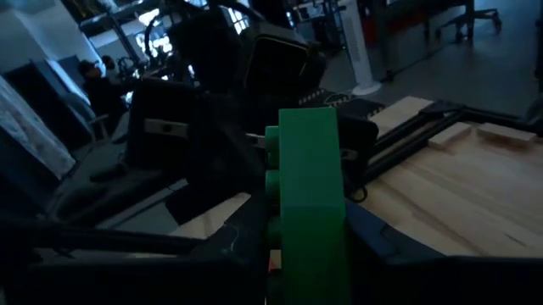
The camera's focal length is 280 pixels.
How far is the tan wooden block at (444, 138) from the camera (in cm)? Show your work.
True size ~ 8.2 cm
Opposite edges: (430, 147), (469, 124)
Apparent size = sqrt((469 - 430)**2 + (147 - 124)**2) = 45 px
Depth = focal length * true size / apparent size = 280 * 8.2 / 45 = 51.0 cm
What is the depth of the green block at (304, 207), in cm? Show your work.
True size ~ 1.8 cm
Opposite edges: (281, 209), (343, 205)
Apparent size = sqrt((343 - 281)**2 + (209 - 205)**2) = 62 px
Depth = focal length * true size / apparent size = 280 * 1.8 / 62 = 8.1 cm
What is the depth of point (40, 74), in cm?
364.4
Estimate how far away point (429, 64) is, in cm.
277.4
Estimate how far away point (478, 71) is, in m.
2.298
